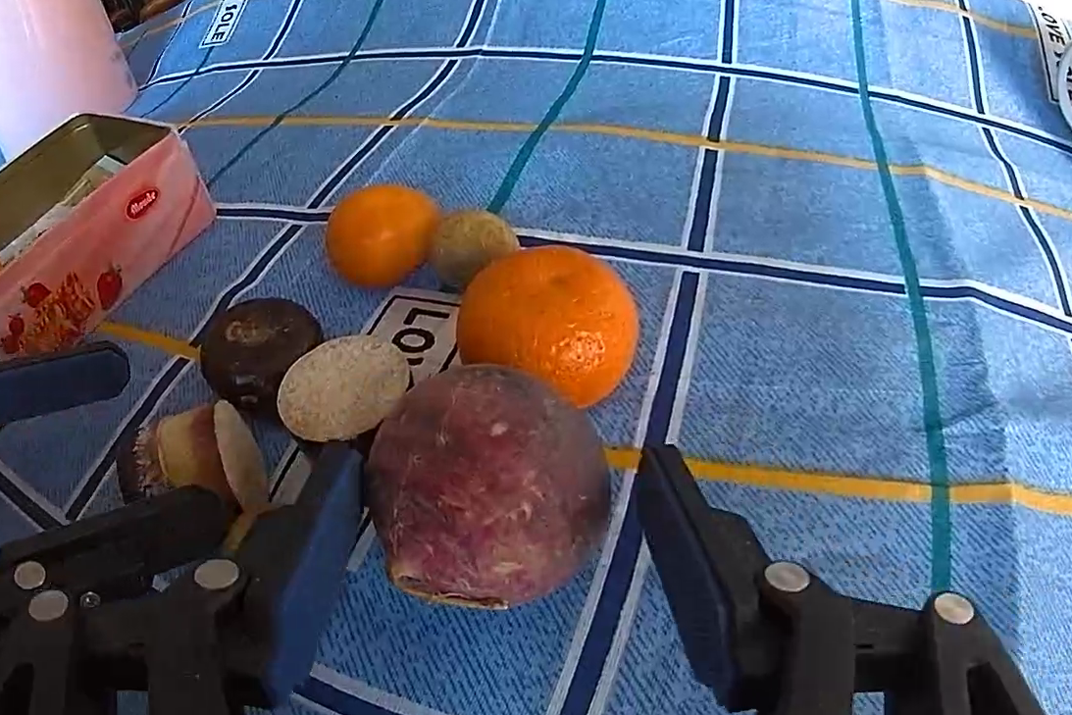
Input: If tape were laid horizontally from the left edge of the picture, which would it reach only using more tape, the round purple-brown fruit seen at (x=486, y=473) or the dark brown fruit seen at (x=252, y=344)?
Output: the round purple-brown fruit
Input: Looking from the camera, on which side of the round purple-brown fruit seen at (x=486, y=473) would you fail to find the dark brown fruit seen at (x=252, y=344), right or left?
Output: right
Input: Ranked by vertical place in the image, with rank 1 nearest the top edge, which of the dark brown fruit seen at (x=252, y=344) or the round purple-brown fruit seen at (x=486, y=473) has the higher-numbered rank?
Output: the round purple-brown fruit
